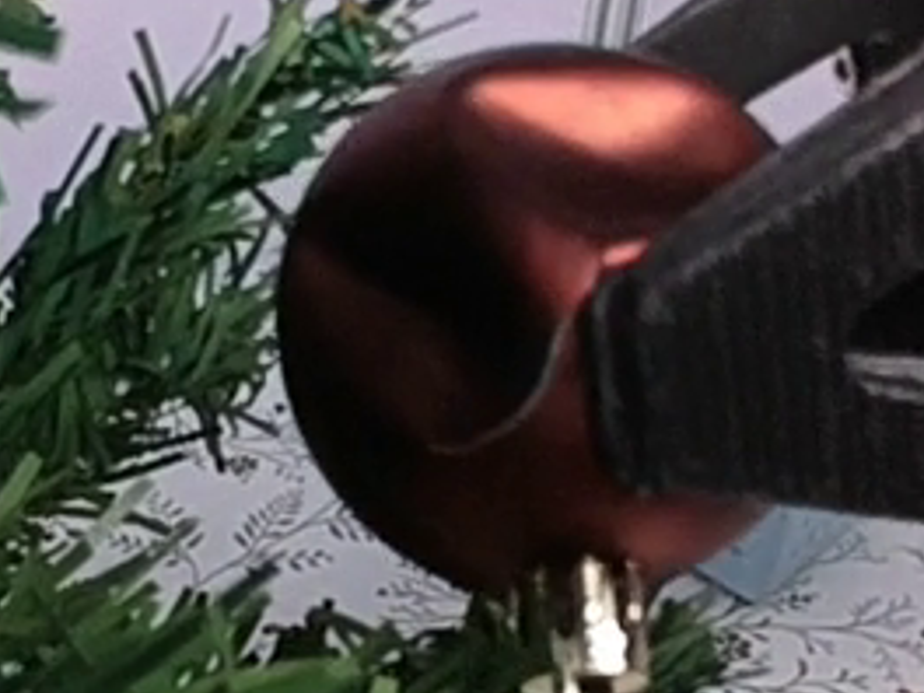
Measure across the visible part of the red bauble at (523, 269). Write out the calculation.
True size ≈ 4.1 cm
Opposite edges: (517, 587), (528, 51)
Size in the image = √((528 - 517)² + (587 - 51)²) = 536 px
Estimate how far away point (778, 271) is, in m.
0.072
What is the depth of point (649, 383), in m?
0.075
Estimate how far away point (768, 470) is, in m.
0.078
